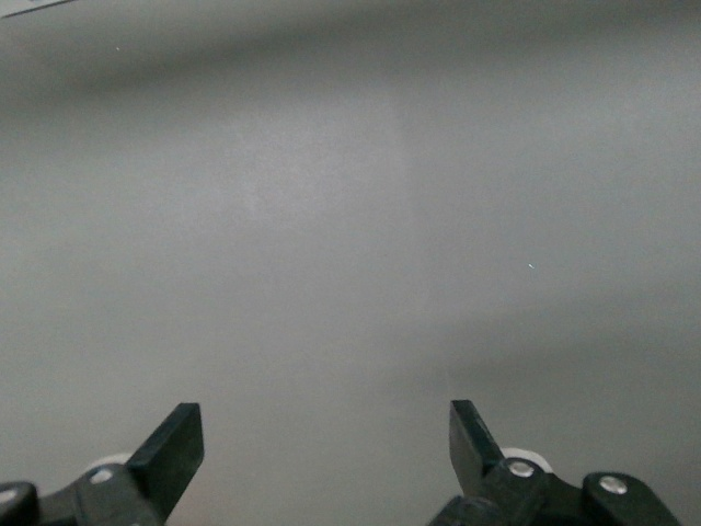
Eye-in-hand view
The camera depth at the surface at (349, 446) is 23.6in.
The straight-line distance between the surface at (547, 324) and the surface at (429, 318) is 6.2in.
In camera coordinates, the surface at (326, 422) has a depth of 23.6in.
The range from the camera to the surface at (429, 318) is 22.7in.
